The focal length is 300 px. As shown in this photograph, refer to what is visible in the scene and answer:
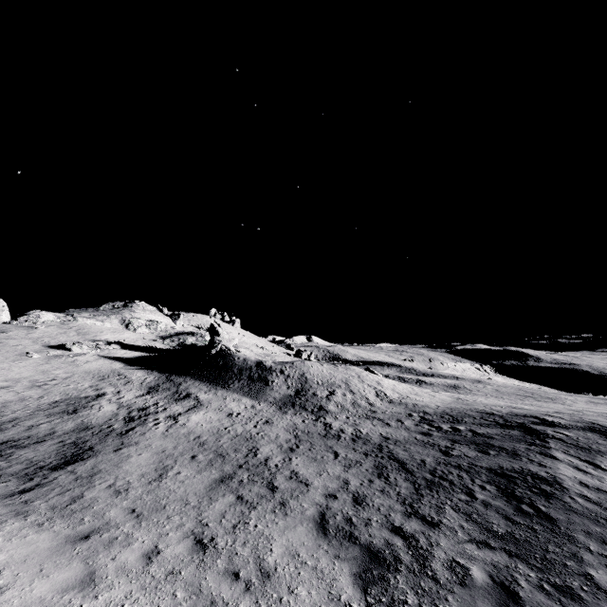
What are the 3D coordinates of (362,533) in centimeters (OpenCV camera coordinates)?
(149, 578, 763)

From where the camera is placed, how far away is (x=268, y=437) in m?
15.3

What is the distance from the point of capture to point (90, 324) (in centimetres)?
4309

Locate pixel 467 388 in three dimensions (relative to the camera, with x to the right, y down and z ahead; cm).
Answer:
(4222, 2190, 7831)

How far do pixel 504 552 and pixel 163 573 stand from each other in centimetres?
746

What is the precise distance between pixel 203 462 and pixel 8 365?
927 inches

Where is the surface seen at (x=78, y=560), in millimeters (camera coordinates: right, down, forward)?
(-4749, 5409, 6398)

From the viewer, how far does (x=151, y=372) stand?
2917 cm

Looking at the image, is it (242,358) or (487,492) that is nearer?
(487,492)

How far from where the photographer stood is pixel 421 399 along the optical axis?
85.4 feet

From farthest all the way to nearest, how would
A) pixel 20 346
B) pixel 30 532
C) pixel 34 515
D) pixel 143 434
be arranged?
pixel 20 346, pixel 143 434, pixel 34 515, pixel 30 532

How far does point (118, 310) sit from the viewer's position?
5109 cm

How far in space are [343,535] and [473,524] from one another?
11.5 ft

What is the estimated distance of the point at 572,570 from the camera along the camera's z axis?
629 centimetres

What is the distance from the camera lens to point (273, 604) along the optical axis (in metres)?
5.52

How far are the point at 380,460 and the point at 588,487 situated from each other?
6461 mm

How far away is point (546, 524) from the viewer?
7.77 metres

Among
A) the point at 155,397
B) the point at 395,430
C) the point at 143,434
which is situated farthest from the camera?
the point at 155,397

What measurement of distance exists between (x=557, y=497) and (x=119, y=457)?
15.2 meters

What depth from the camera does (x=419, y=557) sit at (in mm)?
6777

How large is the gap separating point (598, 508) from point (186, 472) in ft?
41.7

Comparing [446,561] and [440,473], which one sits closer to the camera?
[446,561]

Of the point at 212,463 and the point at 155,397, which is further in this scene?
the point at 155,397
